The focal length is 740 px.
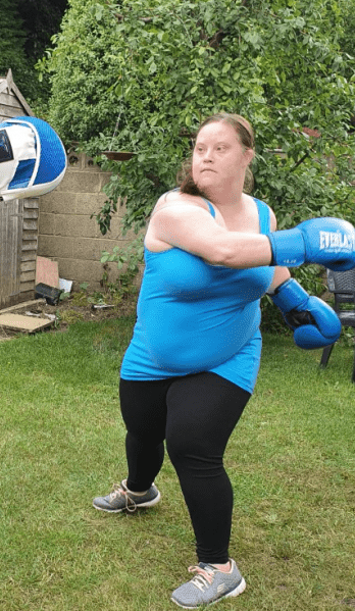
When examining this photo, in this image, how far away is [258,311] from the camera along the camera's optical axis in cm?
270

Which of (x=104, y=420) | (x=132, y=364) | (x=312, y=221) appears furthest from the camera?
(x=104, y=420)

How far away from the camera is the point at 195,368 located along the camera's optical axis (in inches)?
101

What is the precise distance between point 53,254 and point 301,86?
3.98 m

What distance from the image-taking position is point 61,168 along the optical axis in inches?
78.5

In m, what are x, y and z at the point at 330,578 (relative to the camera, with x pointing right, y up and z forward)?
(0.59, -1.05, 2.86)

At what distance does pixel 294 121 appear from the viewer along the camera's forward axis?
619cm

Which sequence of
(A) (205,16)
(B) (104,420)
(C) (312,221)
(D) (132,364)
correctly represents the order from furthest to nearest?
(A) (205,16)
(B) (104,420)
(D) (132,364)
(C) (312,221)

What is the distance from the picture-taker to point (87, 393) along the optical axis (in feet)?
16.7

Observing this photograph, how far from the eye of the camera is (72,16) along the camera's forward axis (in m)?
10.6

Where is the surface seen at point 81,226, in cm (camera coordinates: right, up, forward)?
(-116, 94, 898)

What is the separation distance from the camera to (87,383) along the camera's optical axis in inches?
210

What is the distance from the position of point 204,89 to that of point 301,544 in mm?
3797

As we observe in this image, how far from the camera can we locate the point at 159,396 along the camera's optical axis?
2774 millimetres

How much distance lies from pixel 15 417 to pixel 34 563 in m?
1.76

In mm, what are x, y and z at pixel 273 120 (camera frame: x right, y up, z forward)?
(798, 1530, 6245)

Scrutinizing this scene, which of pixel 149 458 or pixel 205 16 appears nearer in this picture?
pixel 149 458

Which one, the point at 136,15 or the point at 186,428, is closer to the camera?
the point at 186,428

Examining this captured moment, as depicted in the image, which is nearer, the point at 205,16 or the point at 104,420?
the point at 104,420

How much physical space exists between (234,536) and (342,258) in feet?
5.00

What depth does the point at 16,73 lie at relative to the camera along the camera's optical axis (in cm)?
1661

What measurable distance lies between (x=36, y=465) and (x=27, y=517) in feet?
1.93

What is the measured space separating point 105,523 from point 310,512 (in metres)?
0.97
